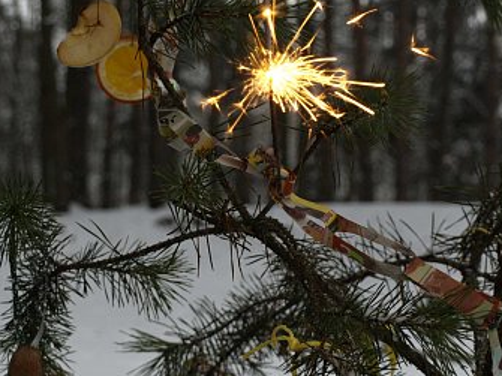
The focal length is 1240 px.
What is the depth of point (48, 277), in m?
1.08
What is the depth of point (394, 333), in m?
1.04
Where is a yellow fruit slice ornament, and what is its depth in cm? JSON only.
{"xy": [90, 36], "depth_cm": 103.7}
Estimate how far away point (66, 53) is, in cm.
102.5
